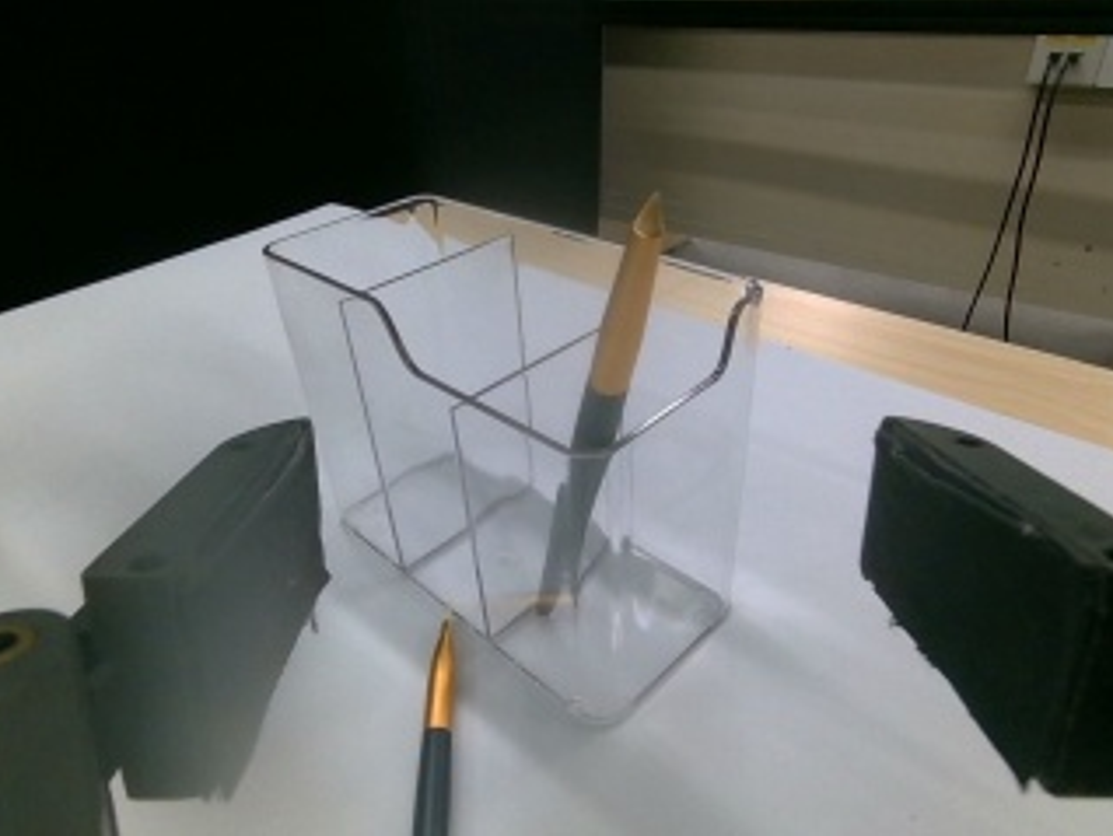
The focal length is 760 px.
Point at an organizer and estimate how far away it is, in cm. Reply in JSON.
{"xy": [439, 292], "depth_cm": 20.9}
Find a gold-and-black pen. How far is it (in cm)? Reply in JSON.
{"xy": [432, 785], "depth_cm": 17.3}
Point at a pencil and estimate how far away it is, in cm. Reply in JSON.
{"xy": [628, 302], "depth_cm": 11.3}
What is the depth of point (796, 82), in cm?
133.7
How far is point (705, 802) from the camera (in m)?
0.171
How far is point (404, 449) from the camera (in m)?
0.197
